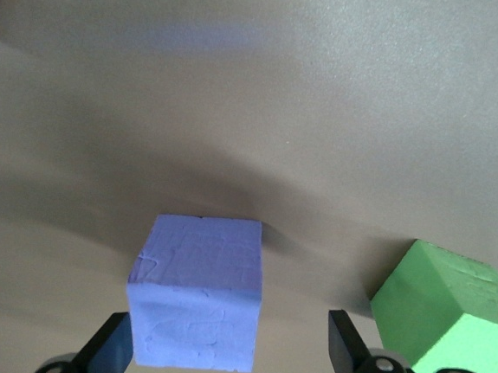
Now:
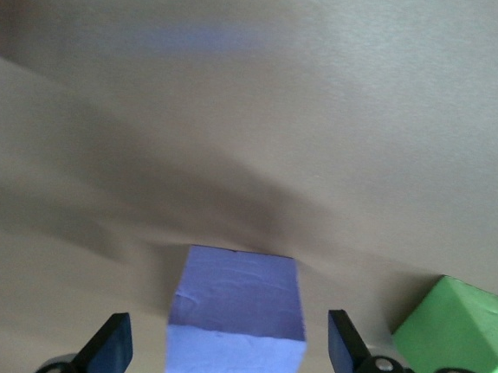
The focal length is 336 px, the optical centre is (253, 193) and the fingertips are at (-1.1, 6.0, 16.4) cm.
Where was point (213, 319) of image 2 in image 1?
[172, 276]
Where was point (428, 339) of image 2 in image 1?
[401, 300]
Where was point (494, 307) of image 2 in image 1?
[463, 267]
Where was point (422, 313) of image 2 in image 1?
[396, 277]
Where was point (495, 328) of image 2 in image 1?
[462, 284]
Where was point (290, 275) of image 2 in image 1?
[254, 235]
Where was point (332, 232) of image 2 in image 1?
[308, 204]
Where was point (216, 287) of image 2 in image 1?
[178, 249]
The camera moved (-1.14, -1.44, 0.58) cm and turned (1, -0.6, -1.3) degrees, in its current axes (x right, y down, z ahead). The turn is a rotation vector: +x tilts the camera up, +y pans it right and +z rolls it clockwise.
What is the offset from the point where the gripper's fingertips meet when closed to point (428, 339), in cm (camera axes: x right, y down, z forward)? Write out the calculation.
Match in image 1: (401, 300)
Lens distortion: small
Corrected for the turn = (401, 300) rotated by (-1, 0.6, 1.3) degrees = (404, 310)
Shift in y = 310 - 339 = -29 px
Pixels from centre = 310 - 193 = 117 px
Depth = (focal length × move down - pixels from centre × move ahead) / shift = (336 × (-1.44) - 117 × 0.58) / (-29) = (-483.84 - 67.86) / (-29) = -551.7 / (-29) = 19.0 cm
Right of the camera ≈ 10.0 cm
Down from the camera ≈ 8.4 cm
Offset = (right, down, depth) - fingertips = (10.0, 8.4, 19.0) - (-1.1, 6.0, 16.4) = (11.1, 2.4, 2.6) cm
Between the fingers? no
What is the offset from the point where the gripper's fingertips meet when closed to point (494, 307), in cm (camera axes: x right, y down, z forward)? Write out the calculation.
Match in image 1: (463, 267)
Lens distortion: small
Corrected for the turn = (463, 267) rotated by (-1, 0.6, 1.3) degrees = (467, 279)
Shift in y = 279 - 307 = -28 px
Pixels from centre = 279 - 193 = 86 px
Depth = (focal length × move down - pixels from centre × move ahead) / shift = (336 × (-1.44) - 86 × 0.58) / (-28) = (-483.84 - 49.88) / (-28) = -533.72 / (-28) = 19.1 cm
Right of the camera ≈ 13.9 cm
Down from the camera ≈ 6.6 cm
Offset = (right, down, depth) - fingertips = (13.9, 6.6, 19.1) - (-1.1, 6.0, 16.4) = (15.0, 0.6, 2.7) cm
Between the fingers? no
